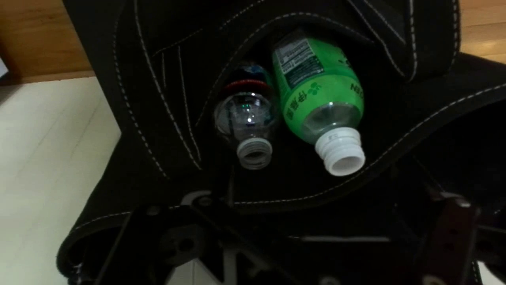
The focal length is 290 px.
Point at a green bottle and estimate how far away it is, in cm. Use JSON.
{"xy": [322, 83], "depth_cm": 21.0}
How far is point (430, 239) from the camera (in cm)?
9.0
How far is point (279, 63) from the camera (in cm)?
25.0
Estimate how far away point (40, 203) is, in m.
0.50
